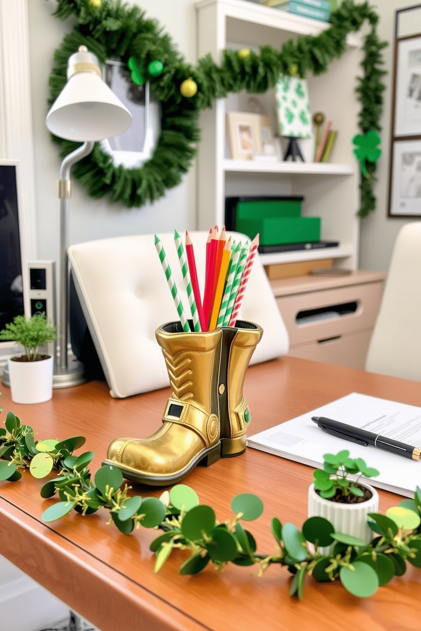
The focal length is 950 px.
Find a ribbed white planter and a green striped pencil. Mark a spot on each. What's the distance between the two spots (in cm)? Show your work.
Ribbed white planter: pixel (344, 514), depth ≈ 72.3 cm
Green striped pencil: pixel (186, 280), depth ≈ 90.2 cm
Gap across the image ≈ 22.3 cm
Depth gap = 90.2 - 72.3 = 17.9 cm
Straight-line distance = √(gap across the image² + depth gap²) = √(22.3² + 17.9²) = 28.6 cm
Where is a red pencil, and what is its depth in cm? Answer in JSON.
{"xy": [209, 276], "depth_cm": 91.0}
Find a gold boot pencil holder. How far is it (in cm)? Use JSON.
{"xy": [194, 406], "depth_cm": 88.0}
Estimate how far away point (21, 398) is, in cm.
109.0
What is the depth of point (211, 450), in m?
0.894
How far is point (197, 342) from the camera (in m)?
0.867
